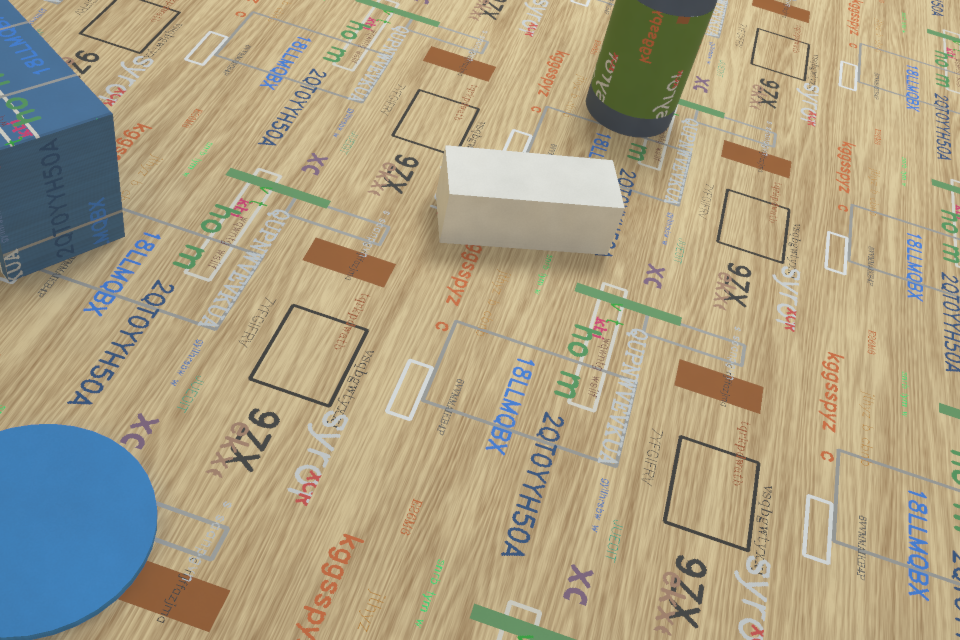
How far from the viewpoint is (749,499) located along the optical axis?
1.636 feet

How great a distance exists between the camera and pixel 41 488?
434 mm

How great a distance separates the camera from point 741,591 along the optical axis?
0.464m

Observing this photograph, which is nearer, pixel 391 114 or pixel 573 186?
pixel 573 186

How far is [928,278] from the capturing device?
2.072ft

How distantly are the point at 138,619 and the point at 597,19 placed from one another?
53.2cm

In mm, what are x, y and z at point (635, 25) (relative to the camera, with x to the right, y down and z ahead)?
(92, -174, 622)

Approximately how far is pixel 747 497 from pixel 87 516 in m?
0.295

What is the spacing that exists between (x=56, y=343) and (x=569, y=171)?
0.279 metres

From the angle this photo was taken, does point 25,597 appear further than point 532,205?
No

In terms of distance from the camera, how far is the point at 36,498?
430 mm

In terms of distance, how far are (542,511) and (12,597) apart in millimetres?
219

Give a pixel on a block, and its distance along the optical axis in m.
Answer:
(527,200), 0.559 m

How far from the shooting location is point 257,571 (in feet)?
1.412

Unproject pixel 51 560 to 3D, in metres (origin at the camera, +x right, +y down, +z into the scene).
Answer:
(-0.168, 0.094, 0.414)

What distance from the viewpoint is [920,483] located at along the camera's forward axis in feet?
1.718

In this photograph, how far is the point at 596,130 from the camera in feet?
2.204

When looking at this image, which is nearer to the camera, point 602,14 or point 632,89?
point 632,89
